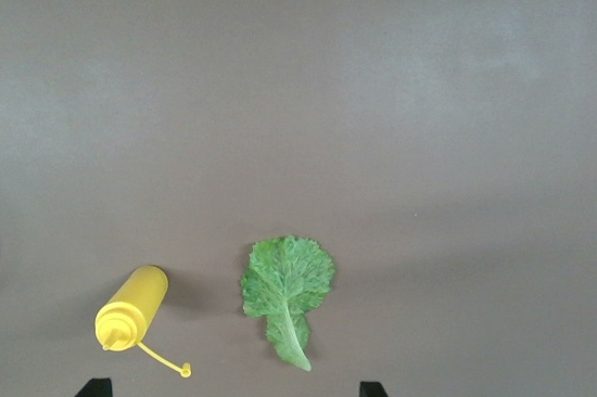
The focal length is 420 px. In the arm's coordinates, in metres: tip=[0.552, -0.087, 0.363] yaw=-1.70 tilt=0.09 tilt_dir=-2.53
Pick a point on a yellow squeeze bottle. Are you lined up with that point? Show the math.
Yellow squeeze bottle: at (132, 307)
Spot straight below the gripper: (236, 232)
Error right in the picture ≈ -0.099 m
Error up in the picture ≈ -0.046 m
Picture right, in the arm's axes = (cos(yaw), sin(yaw)) = (cos(-1.70), sin(-1.70)) = (-0.129, -0.992)
Picture up, in the arm's axes = (-sin(yaw), cos(yaw)) = (0.992, -0.129)
Move = error right × picture right + error up × picture up = -0.099 × (-0.129, -0.992) + (-0.046) × (0.992, -0.129) = (-0.033, 0.104) m
Target = tip + move = (0.552, -0.087) + (-0.033, 0.104) = (0.519, 0.017) m
Length of the move = √((-0.033)² + 0.104²) = 0.109 m
Lined up (within 0.02 m)? 0.109 ≥ 0.02, so no
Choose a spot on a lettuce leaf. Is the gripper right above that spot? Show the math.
Lettuce leaf: at (286, 285)
Spot straight below the gripper: (236, 232)
Error right in the picture ≈ 0.060 m
Error up in the picture ≈ -0.066 m
Picture right, in the arm's axes = (cos(yaw), sin(yaw)) = (cos(-1.70), sin(-1.70)) = (-0.129, -0.992)
Picture up, in the arm's axes = (-sin(yaw), cos(yaw)) = (0.992, -0.129)
Move = error right × picture right + error up × picture up = 0.060 × (-0.129, -0.992) + (-0.066) × (0.992, -0.129) = (-0.073, -0.051) m
Target = tip + move = (0.552, -0.087) + (-0.073, -0.051) = (0.479, -0.138) m
Length of the move = √((-0.073)² + (-0.051)²) = 0.089 m
Lined up (within 0.02 m)? 0.089 ≥ 0.02, so no
